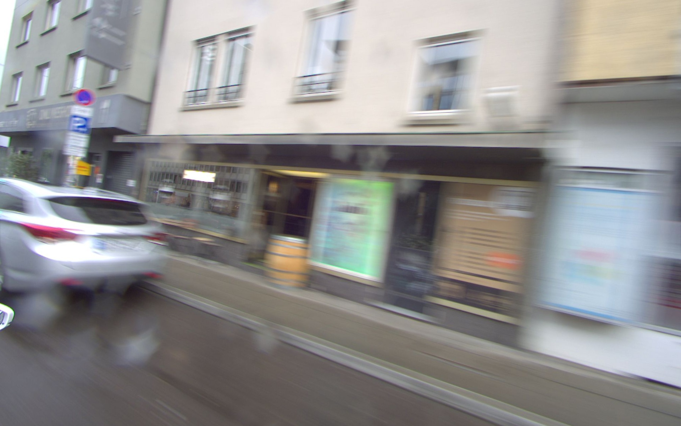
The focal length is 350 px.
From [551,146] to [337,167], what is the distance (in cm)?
376

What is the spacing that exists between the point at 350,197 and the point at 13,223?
4725mm

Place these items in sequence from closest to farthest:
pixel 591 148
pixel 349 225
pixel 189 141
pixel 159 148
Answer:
pixel 591 148 < pixel 349 225 < pixel 189 141 < pixel 159 148

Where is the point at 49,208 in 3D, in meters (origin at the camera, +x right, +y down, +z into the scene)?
(-3.39, -0.15, 4.05)

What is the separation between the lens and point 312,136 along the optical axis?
6.20m

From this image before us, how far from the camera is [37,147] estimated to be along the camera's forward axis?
54.5 ft

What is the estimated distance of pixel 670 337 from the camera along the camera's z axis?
13.5 feet

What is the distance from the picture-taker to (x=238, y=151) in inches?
321

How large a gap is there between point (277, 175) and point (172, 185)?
18.2 feet

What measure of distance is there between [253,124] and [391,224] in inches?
172

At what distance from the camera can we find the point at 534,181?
16.2 ft

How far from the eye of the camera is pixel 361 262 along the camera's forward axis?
20.6 feet

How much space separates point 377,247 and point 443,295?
4.53ft

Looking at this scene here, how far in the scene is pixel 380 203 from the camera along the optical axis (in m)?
6.21

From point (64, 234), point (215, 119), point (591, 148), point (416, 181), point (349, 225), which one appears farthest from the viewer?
point (215, 119)

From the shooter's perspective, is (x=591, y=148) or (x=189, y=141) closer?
(x=591, y=148)

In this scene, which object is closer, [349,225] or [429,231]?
[349,225]

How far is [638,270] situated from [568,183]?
4.08 feet

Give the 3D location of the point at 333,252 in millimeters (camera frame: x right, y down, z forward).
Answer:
(-167, 544, 6635)

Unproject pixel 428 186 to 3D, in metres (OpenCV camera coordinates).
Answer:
(1.51, -0.60, 6.07)

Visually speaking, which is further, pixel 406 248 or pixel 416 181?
pixel 406 248

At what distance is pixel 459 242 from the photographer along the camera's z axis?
5.39 m

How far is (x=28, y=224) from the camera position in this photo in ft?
12.9
